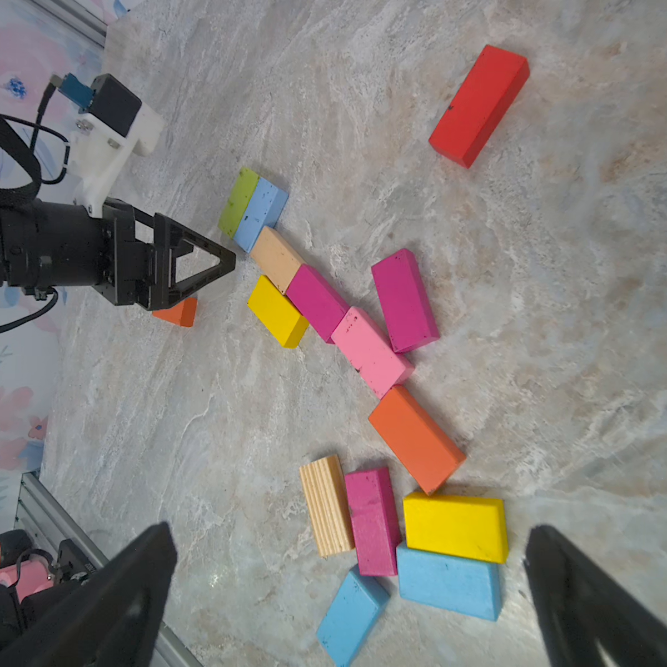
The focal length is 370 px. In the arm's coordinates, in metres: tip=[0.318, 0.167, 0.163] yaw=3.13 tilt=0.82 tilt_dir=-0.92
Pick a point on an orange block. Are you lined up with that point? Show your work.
Orange block: pixel (430, 454)
Going straight down, the gripper lands at: (501, 461)
Error right in the image ≈ -0.038 m
Error up in the image ≈ 0.003 m
Image right, in the arm's axes = (cos(yaw), sin(yaw)) = (cos(3.13), sin(3.13)) = (-1.000, 0.012)
Image up, in the arm's axes = (-sin(yaw), cos(yaw)) = (-0.012, -1.000)
Move = error right × image right + error up × image up = -0.038 × (-1.000, 0.012) + 0.003 × (-0.012, -1.000) = (0.038, -0.003) m
Goal = tip + move = (0.318, 0.167) + (0.038, -0.003) = (0.356, 0.164) m
Distance to move = √(0.038² + (-0.003)²) = 0.038 m
Lined up (within 0.02 m)? 0.038 ≥ 0.02, so no
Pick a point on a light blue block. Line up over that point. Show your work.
Light blue block: pixel (448, 582)
Going straight down, the gripper lands at: (501, 461)
Error right in the image ≈ -0.029 m
Error up in the image ≈ -0.063 m
Image right, in the arm's axes = (cos(yaw), sin(yaw)) = (cos(3.13), sin(3.13)) = (-1.000, 0.012)
Image up, in the arm's axes = (-sin(yaw), cos(yaw)) = (-0.012, -1.000)
Move = error right × image right + error up × image up = -0.029 × (-1.000, 0.012) + (-0.063) × (-0.012, -1.000) = (0.030, 0.063) m
Goal = tip + move = (0.318, 0.167) + (0.030, 0.063) = (0.348, 0.230) m
Distance to move = √(0.030² + 0.063²) = 0.070 m
Lined up already (within 0.02 m)? 0.070 ≥ 0.02, so no
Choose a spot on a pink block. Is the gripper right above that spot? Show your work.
Pink block: pixel (397, 274)
Going straight down, the gripper lands at: (501, 461)
Error right in the image ≈ -0.058 m
Error up in the image ≈ 0.112 m
Image right, in the arm's axes = (cos(yaw), sin(yaw)) = (cos(3.13), sin(3.13)) = (-1.000, 0.012)
Image up, in the arm's axes = (-sin(yaw), cos(yaw)) = (-0.012, -1.000)
Move = error right × image right + error up × image up = -0.058 × (-1.000, 0.012) + 0.112 × (-0.012, -1.000) = (0.057, -0.113) m
Goal = tip + move = (0.318, 0.167) + (0.057, -0.113) = (0.375, 0.054) m
Distance to move = √(0.057² + (-0.113)²) = 0.127 m
Lined up (within 0.02 m)? 0.127 ≥ 0.02, so no
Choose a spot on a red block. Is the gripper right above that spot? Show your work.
Red block: pixel (497, 77)
Going straight down, the gripper lands at: (501, 461)
Error right in the image ≈ 0.013 m
Error up in the image ≈ 0.216 m
Image right, in the arm's axes = (cos(yaw), sin(yaw)) = (cos(3.13), sin(3.13)) = (-1.000, 0.012)
Image up, in the arm's axes = (-sin(yaw), cos(yaw)) = (-0.012, -1.000)
Move = error right × image right + error up × image up = 0.013 × (-1.000, 0.012) + 0.216 × (-0.012, -1.000) = (-0.016, -0.216) m
Goal = tip + move = (0.318, 0.167) + (-0.016, -0.216) = (0.302, -0.049) m
Distance to move = √((-0.016)² + (-0.216)²) = 0.217 m
Lined up (within 0.02 m)? 0.217 ≥ 0.02, so no
